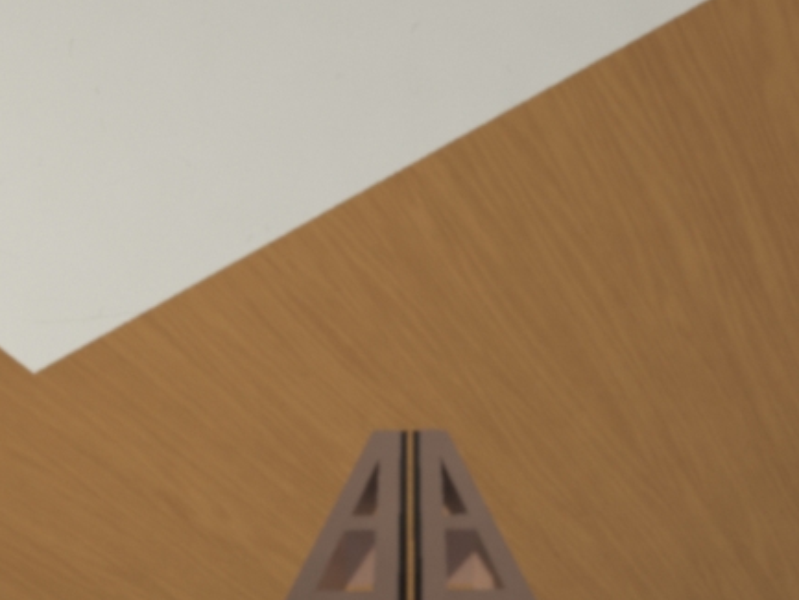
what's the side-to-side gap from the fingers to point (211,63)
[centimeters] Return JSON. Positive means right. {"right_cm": -8.4}
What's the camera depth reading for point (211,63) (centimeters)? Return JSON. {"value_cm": 42.1}
